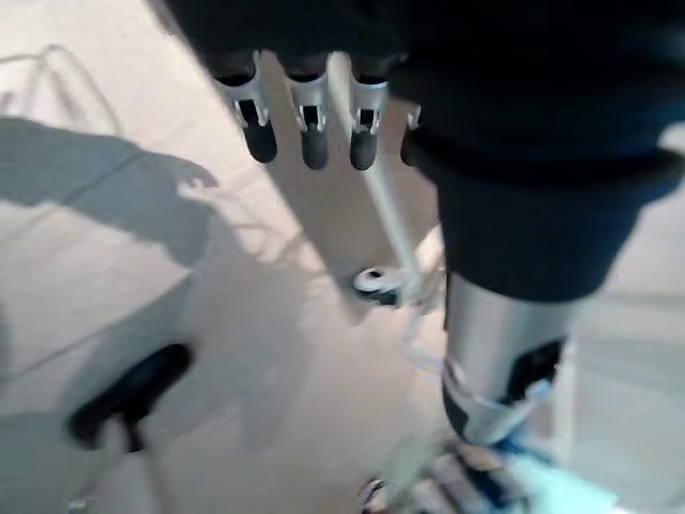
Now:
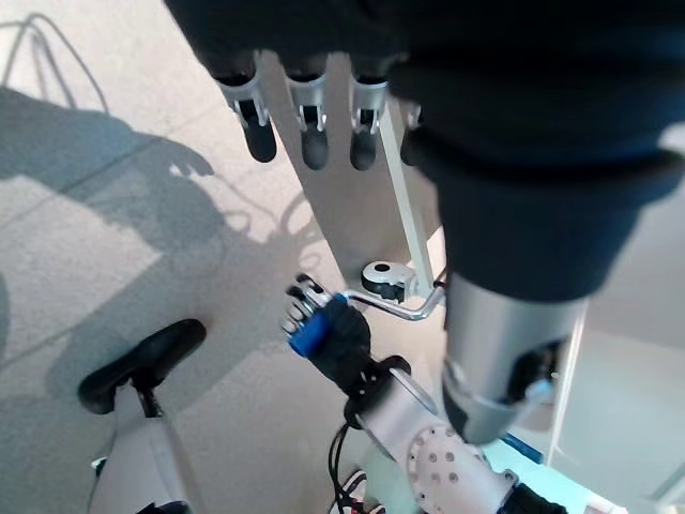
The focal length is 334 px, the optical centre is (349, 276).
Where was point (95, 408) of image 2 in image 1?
[80, 444]
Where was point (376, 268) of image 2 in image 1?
[369, 275]
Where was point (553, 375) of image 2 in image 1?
on the gripper
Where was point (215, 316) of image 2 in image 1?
[204, 338]
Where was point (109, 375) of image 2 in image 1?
[96, 409]
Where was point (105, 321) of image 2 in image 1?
[87, 354]
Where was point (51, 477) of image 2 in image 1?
out of view
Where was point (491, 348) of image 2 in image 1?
on the gripper
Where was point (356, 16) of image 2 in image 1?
on the gripper
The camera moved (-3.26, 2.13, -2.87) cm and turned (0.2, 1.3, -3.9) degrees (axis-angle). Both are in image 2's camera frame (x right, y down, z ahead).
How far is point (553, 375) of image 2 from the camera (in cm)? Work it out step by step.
Same point in image 1: it moves with the camera, so can't triangulate
Estimated depth ≈ 8.2 cm
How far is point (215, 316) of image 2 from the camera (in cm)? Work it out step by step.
Same point in image 1: (204, 338)
Lens distortion: small
Without the rotation = (204, 338) rotated by (-0.2, -1.3, 3.9) degrees = (191, 329)
Parallax in x = 191 - 215 = -24 px
Pixels from centre = 191 - 349 = -158 px
Depth = (focal length × move right - pixels from centre × move ahead) / parallax = (334 × (-3.26) - (-158) × (-2.87)) / (-24) = (-1088.84 - 453.46) / (-24) = -1542.3 / (-24) = 64.3 cm
